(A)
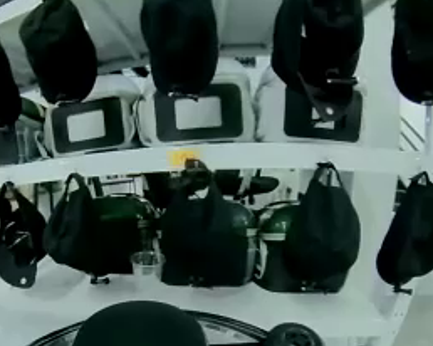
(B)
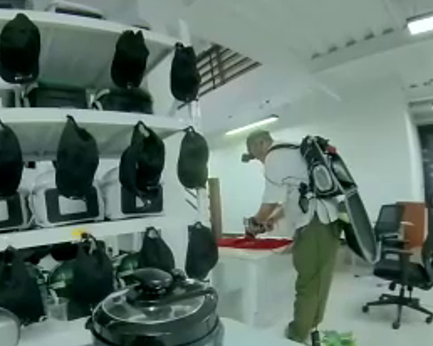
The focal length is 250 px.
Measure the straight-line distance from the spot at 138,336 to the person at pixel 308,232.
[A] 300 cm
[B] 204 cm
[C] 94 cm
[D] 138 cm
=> [D]
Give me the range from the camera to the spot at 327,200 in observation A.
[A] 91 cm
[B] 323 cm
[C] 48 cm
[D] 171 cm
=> [C]
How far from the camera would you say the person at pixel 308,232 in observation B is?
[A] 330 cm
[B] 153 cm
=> [B]
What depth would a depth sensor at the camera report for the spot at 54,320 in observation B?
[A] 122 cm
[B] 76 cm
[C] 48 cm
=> [B]
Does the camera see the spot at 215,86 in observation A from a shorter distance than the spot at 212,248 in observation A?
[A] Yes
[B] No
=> [B]
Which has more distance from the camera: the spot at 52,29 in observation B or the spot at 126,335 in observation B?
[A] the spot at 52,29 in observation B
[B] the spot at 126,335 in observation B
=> [A]
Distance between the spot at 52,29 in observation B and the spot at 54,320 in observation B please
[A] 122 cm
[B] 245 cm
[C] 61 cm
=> [A]
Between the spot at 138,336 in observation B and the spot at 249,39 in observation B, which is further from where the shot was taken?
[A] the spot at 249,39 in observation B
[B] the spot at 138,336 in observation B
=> [A]
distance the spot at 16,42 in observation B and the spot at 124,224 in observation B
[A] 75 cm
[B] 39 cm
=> [A]
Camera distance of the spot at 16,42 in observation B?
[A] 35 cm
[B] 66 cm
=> [B]
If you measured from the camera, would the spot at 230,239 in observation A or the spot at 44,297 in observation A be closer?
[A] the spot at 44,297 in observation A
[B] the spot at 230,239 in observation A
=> [B]
